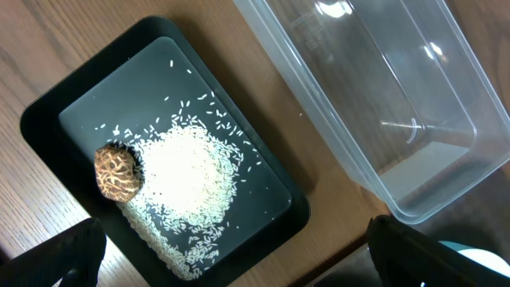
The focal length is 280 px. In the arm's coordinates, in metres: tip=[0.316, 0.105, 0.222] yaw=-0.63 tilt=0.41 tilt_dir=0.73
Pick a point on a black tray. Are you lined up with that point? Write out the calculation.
Black tray: pixel (81, 105)
Going straight down, the gripper lands at: (217, 150)
Error right in the image ~ -0.153 m
Error up in the image ~ 0.050 m
Image right, in the arm's axes = (cos(yaw), sin(yaw)) = (cos(-0.63), sin(-0.63)) = (0.808, -0.589)
Image up, in the arm's axes = (-sin(yaw), cos(yaw)) = (0.589, 0.808)
Move = error right * image right + error up * image up = -0.153 * (0.808, -0.589) + 0.050 * (0.589, 0.808) = (-0.094, 0.131) m
Target = tip + move = (0.316, 0.105) + (-0.094, 0.131) = (0.222, 0.236) m
Length of the move = sqrt((-0.094)**2 + 0.131**2) = 0.161 m
Lined up (within 0.02 m)? 0.161 >= 0.02, so no
